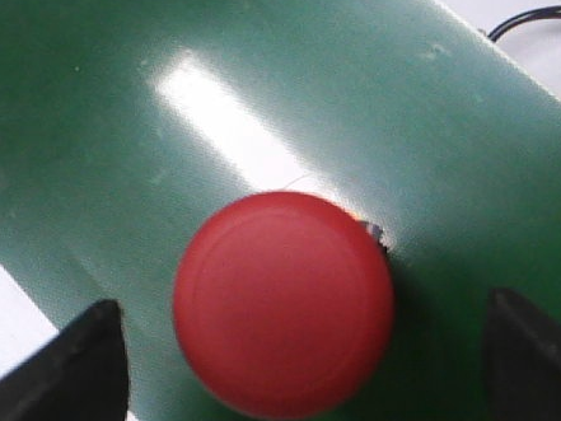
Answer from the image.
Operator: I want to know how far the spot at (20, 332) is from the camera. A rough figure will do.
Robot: 0.27m
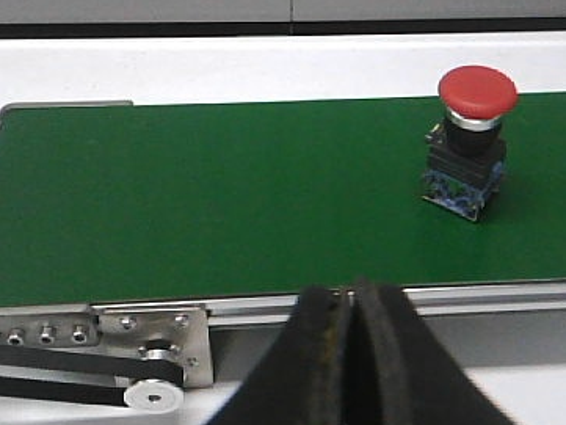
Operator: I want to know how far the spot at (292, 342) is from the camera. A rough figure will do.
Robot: 0.10m
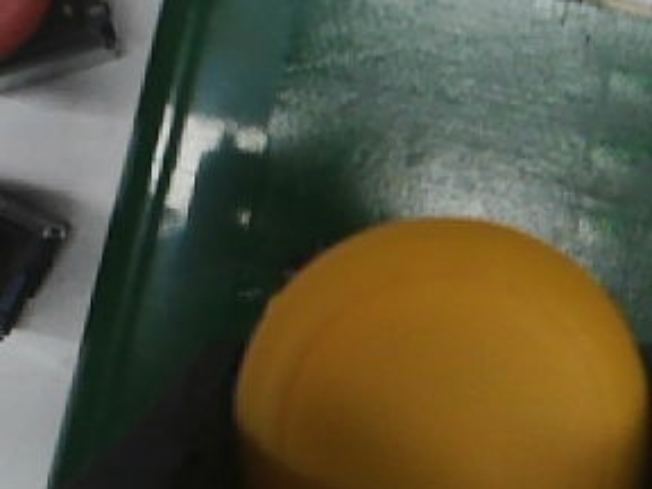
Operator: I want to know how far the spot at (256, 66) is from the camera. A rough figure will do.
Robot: 0.22m
